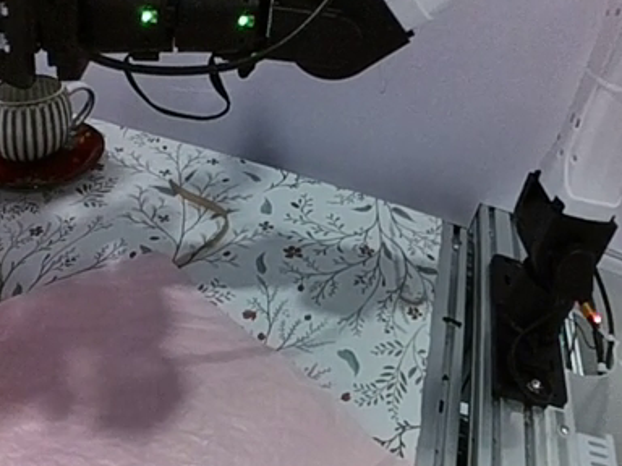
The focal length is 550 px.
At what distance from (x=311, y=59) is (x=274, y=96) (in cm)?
37.2

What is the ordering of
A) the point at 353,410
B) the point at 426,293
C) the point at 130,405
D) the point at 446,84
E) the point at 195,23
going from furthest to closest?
the point at 446,84
the point at 426,293
the point at 353,410
the point at 130,405
the point at 195,23

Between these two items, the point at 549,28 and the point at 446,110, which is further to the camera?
the point at 446,110

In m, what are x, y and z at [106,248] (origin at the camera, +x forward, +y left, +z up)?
(0.481, 0.187, -0.012)

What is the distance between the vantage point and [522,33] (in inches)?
21.66

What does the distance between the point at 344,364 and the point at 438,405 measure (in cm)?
8.1

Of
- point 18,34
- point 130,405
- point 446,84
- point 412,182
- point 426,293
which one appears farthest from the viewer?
point 412,182

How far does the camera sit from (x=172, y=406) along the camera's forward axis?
35.9cm

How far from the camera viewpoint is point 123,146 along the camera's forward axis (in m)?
0.630

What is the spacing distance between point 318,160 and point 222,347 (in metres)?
0.349

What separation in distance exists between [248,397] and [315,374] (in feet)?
0.194

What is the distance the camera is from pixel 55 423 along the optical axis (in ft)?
1.074

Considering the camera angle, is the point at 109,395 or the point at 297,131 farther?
the point at 297,131

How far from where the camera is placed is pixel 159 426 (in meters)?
0.344

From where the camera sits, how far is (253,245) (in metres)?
0.525

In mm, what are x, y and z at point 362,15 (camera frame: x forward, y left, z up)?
(297, -27, 124)

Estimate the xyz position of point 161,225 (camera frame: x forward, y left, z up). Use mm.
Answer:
(523, 145, 8)

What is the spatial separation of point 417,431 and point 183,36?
31.0 cm

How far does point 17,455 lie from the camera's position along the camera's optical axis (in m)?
0.301

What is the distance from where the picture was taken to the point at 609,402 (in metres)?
0.432

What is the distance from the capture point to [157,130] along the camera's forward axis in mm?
727

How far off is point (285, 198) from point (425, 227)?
158mm

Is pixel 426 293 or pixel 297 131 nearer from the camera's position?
pixel 426 293
